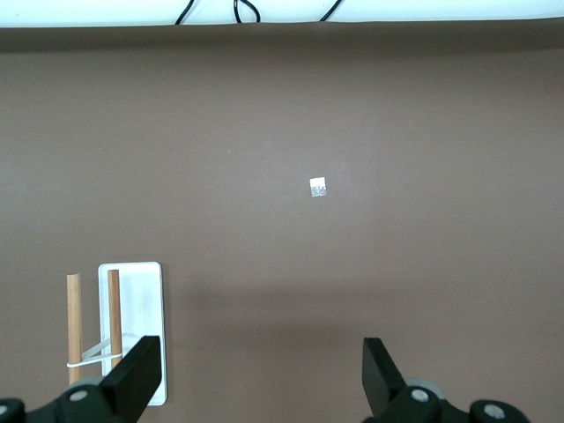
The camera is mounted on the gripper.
> What's the approach-axis offset to the small white tag at (319,187) from the fingertips? Report lengths in cm. Reply in plain English.
Around 41.8 centimeters forward.
> Looking through the gripper camera, what's the vertical distance between the gripper's aim line and the small white tag at (319,187)? Report lengths in cm. Reply in plain English.
A correction of 7.3 centimeters up.
> What's the left-right separation from the fingertips to the small white tag at (319,187)? Report lengths in cm. Reply in plain English.
About 6.8 centimeters right.
